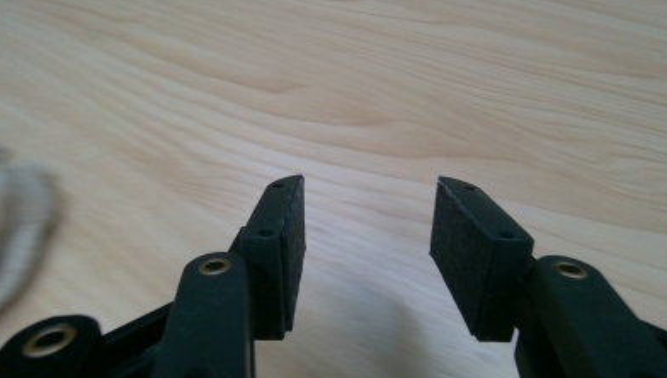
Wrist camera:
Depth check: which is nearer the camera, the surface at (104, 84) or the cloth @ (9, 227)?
The cloth @ (9, 227).
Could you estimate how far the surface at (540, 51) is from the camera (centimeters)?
20.7 cm.
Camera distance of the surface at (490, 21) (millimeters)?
226 mm.
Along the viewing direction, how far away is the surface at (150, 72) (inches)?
8.0 in.
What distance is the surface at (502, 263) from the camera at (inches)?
2.8 in.
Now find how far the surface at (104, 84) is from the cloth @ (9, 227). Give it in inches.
3.5 in.
